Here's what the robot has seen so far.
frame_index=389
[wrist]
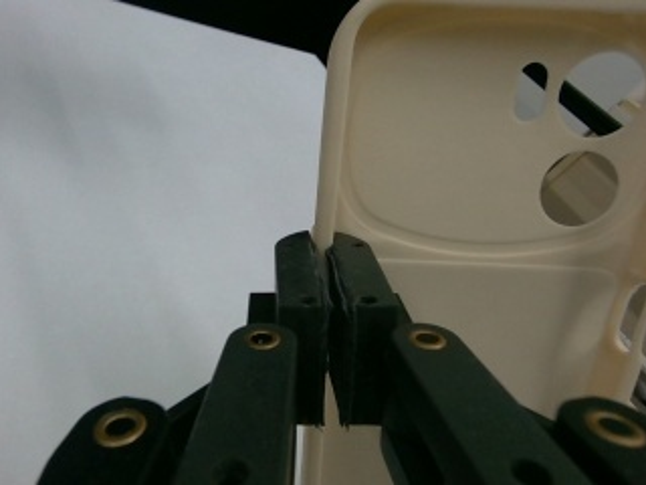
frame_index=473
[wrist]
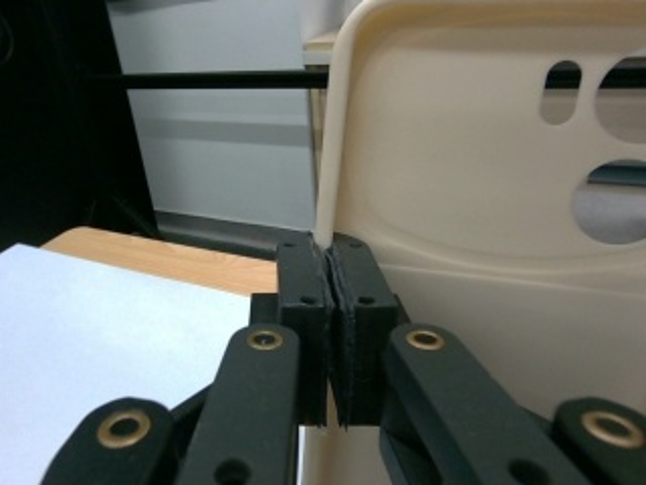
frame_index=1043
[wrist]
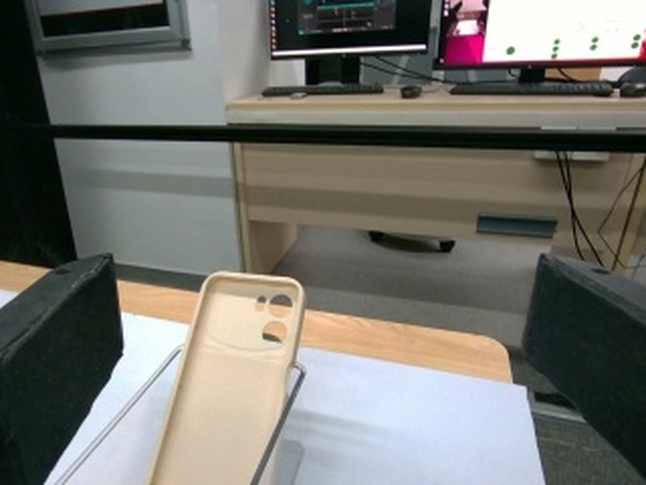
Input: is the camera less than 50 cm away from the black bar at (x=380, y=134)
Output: nope
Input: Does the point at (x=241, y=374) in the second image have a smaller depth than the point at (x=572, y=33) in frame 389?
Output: yep
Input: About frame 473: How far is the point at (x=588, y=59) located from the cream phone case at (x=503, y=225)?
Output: ~4.5 cm
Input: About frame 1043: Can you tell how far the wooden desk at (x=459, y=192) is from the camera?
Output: ~138.0 cm
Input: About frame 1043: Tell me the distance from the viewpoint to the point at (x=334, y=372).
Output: ~40.0 cm
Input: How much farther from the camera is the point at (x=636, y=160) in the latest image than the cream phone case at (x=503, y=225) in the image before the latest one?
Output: 108.5 cm
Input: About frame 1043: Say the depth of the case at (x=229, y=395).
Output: ~29.2 cm
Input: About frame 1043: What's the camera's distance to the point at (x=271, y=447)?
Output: ~23.5 cm
